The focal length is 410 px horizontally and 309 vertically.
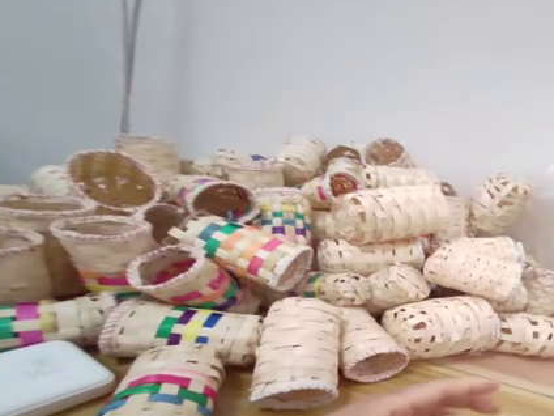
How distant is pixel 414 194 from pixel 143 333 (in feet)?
0.997

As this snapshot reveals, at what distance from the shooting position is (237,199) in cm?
58.5

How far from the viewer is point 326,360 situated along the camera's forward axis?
0.331 meters

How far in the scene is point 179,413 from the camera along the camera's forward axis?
0.289 meters

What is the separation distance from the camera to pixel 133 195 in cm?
63.3

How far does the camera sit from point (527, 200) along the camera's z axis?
58.6 centimetres

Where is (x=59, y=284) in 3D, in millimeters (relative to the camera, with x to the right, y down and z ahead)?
(-182, 100, 498)

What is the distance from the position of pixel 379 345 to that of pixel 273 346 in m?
0.091

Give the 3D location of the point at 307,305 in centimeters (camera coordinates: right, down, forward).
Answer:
(1.8, 10.7, 37.6)

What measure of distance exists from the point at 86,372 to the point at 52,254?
157mm

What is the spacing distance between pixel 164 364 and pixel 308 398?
108 mm

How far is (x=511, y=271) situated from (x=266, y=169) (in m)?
0.345

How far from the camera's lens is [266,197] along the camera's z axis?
20.83 inches

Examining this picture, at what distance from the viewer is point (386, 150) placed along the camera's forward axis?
67.9 centimetres

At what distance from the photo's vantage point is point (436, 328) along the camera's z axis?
1.235ft

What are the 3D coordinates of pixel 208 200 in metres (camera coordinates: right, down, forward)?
(-0.072, -0.007, 0.600)

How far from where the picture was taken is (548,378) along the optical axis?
15.03 inches
